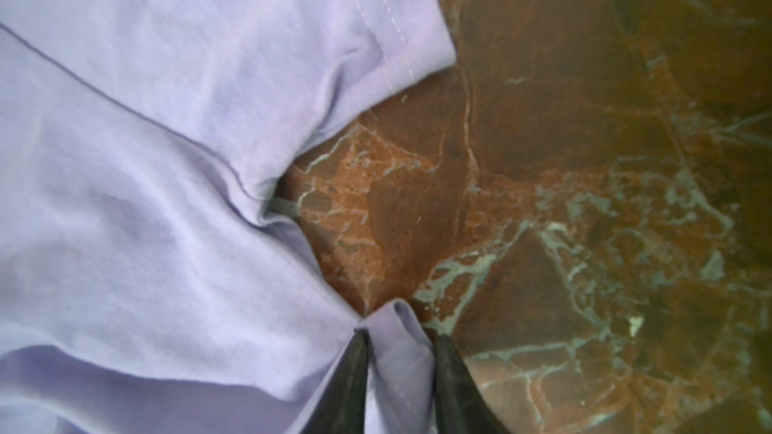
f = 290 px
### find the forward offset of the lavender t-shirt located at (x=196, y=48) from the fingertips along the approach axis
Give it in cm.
About 3.8 cm

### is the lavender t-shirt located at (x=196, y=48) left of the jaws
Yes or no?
Yes

